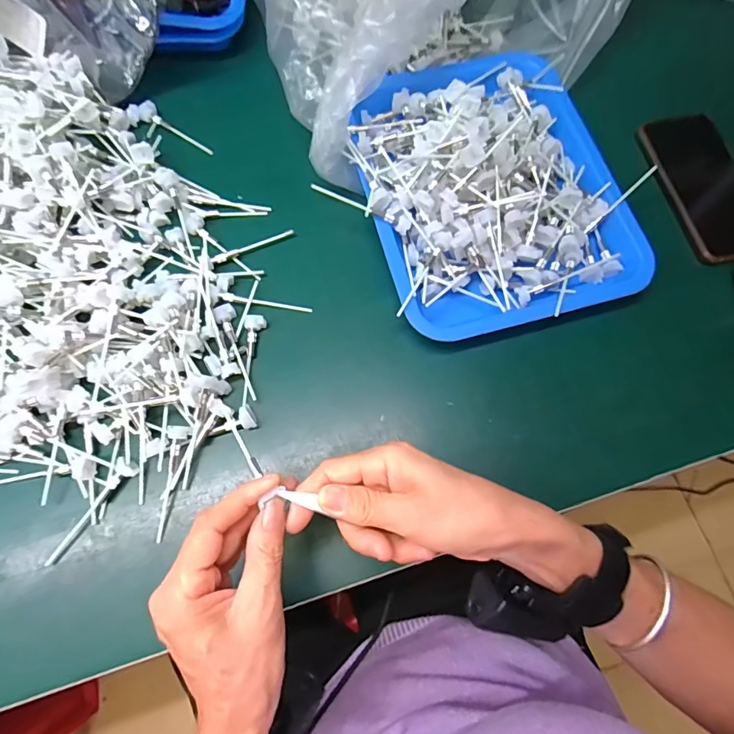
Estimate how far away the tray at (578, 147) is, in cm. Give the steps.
Opposite edges: (464, 61), (534, 322)
True size ≈ 24.2 cm
Size in pixels = √((534 − 464)² + (322 − 61)²) = 270 px
Focal length ≈ 450 px
Depth = focal length × true size ÷ size in pixels = 450 × 24.2 ÷ 270 = 40.3 cm
